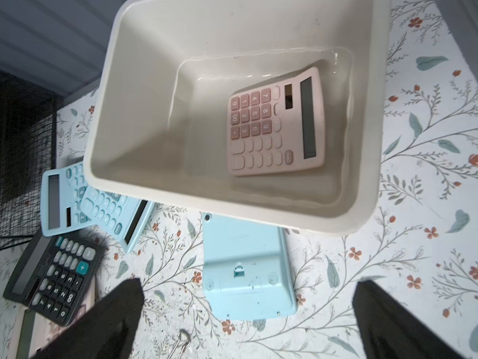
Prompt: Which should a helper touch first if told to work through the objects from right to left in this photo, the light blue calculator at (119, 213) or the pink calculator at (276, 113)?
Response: The pink calculator.

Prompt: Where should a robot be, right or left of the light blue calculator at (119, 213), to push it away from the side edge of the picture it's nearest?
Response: Left.

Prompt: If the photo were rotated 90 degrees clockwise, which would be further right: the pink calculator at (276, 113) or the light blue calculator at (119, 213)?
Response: The pink calculator.

